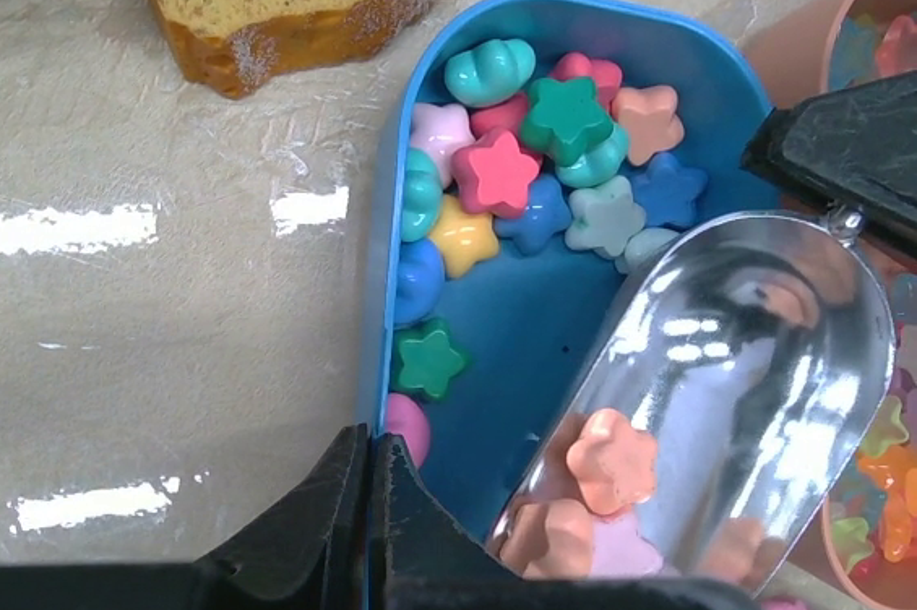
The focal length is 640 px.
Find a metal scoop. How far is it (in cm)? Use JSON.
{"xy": [745, 347], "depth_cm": 14.6}
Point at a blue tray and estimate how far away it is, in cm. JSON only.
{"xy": [525, 315], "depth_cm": 18.8}
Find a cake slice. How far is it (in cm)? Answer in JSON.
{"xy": [247, 15], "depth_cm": 15.0}
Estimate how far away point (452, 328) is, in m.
0.18
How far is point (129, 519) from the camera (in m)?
0.18
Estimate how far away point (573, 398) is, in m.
0.15
